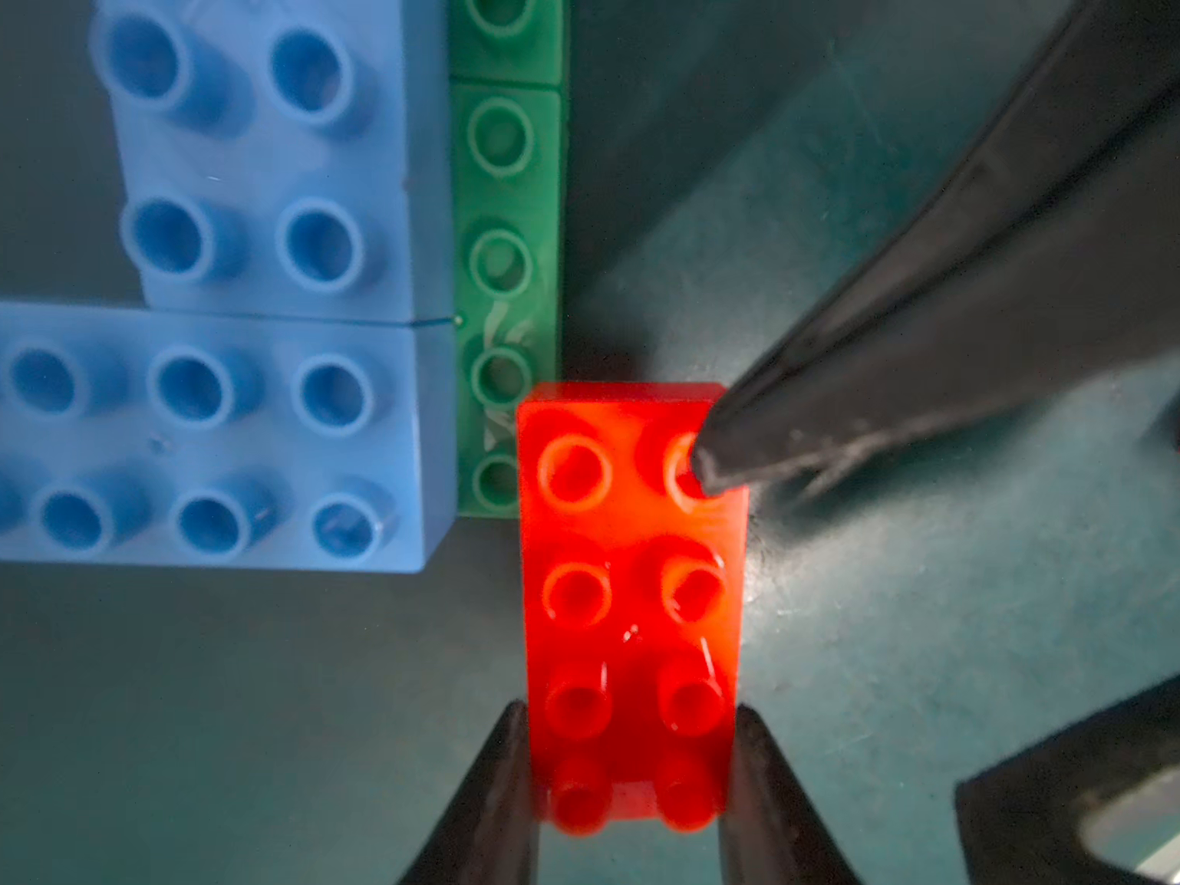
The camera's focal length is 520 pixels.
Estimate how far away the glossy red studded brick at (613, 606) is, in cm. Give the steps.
Physical size ≈ 3.4 cm
Edges: (525, 610), (741, 602)
Size in the image = √((741 - 525)² + (610 - 602)²) = 216 px
Distance from the camera = focal length · physical size / size in the image = 520 · 3.4 / 216 = 8.2 cm
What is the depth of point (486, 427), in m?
0.09
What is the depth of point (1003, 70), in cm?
9.7
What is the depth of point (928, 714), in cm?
13.3
